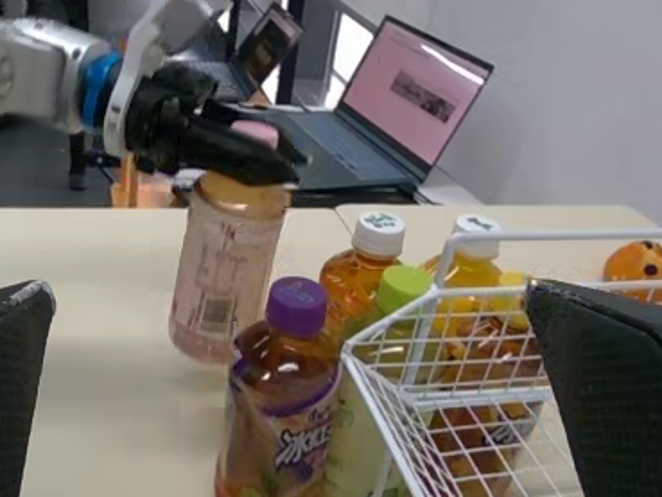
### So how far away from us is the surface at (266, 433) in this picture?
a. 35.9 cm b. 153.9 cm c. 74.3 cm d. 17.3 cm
a

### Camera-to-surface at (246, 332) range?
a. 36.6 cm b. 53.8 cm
a

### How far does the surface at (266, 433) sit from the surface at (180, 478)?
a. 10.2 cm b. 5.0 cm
a

